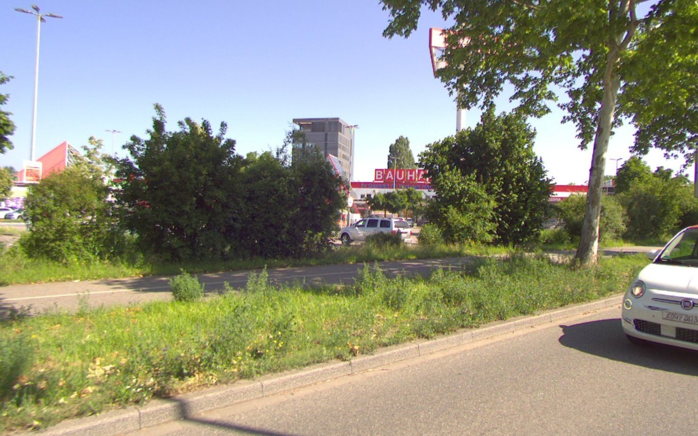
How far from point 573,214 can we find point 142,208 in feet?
84.9

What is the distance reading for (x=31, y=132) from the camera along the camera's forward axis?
26502mm

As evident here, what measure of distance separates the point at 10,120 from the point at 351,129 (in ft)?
160

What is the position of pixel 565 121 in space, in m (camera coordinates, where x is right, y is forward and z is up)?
(7.19, 16.34, 3.10)

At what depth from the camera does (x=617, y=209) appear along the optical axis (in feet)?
99.8

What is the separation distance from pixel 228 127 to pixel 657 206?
115 ft

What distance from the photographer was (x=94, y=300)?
7.74 meters

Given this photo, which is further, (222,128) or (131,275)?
(222,128)

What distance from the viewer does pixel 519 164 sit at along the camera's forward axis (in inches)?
899

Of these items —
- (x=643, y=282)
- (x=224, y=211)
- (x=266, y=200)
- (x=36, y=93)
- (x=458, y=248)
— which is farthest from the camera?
(x=36, y=93)

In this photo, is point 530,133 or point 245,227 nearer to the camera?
point 245,227

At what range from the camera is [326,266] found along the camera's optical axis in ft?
45.9

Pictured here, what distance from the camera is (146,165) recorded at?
40.8 ft

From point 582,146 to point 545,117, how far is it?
2.30 metres

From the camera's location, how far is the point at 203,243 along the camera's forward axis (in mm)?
12990

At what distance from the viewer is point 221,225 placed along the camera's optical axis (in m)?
13.1

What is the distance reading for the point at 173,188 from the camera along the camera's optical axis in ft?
40.2

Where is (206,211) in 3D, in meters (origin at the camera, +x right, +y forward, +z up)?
(-3.92, 13.01, 0.17)

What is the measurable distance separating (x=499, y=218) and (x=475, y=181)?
2469 millimetres

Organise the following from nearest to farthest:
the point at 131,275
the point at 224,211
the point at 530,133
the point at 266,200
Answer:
the point at 131,275, the point at 224,211, the point at 266,200, the point at 530,133

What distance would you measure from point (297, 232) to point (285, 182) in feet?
5.08

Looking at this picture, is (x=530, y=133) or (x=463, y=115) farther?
(x=463, y=115)

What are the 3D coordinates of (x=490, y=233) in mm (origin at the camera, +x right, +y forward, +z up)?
(6190, 21418, -659)
